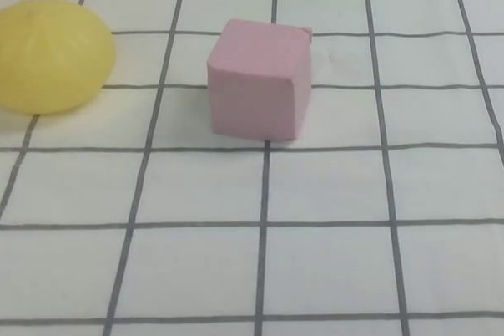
Would shifting the pink cube at x=260, y=57 to the right, in the camera's view, reduce its clearance from the yellow bun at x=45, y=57?
No.
For the slowest grab of the yellow bun, should the gripper parked at the left or right edge of the picture be used?
Right.
